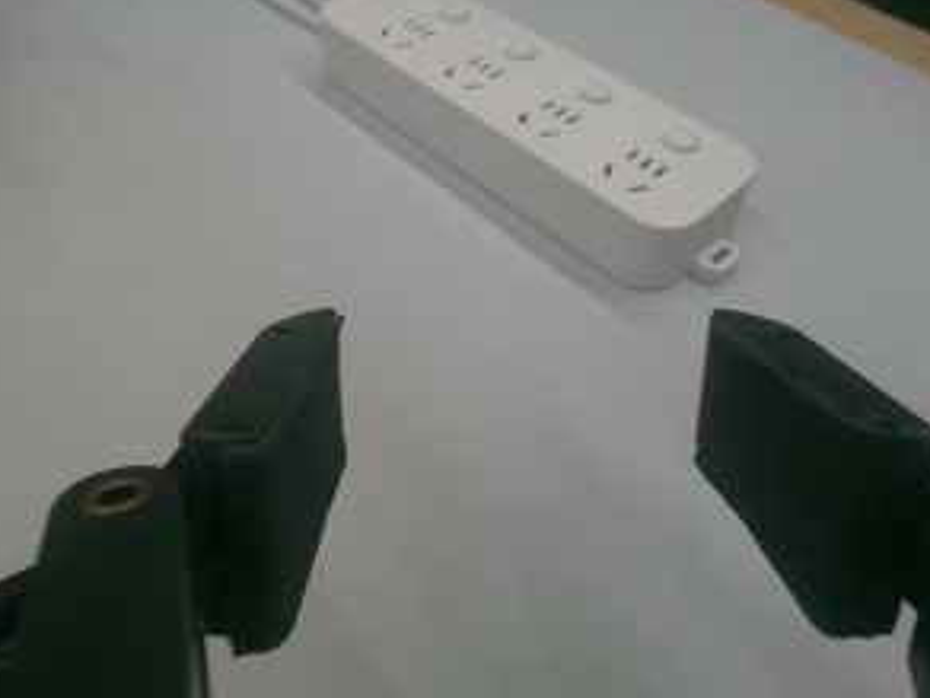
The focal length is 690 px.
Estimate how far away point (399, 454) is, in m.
0.206
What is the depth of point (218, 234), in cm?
26.1
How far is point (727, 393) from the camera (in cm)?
9.3
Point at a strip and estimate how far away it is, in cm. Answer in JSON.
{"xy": [536, 113], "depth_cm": 26.7}
